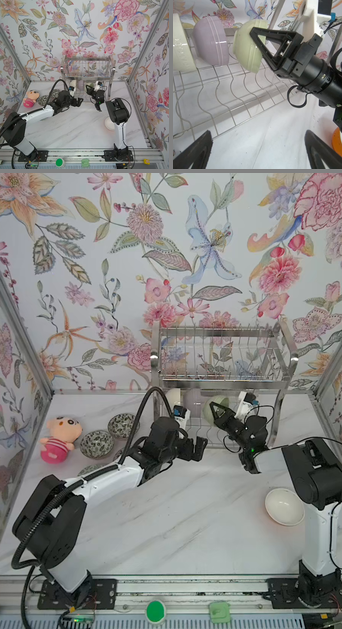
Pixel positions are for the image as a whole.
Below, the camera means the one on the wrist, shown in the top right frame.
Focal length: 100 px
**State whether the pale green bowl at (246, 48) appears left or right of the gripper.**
The lateral correction needed for the pale green bowl at (246, 48) is to the left.

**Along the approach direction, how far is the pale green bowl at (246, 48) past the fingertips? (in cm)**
Counting only the direction the gripper points, the pale green bowl at (246, 48) is ahead of the jaw tips by 13.5 cm.

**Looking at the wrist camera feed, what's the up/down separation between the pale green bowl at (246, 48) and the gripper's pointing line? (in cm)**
Viewed through the wrist-mounted camera, the pale green bowl at (246, 48) is displaced vertically from the gripper's boresight by 5.9 cm up.

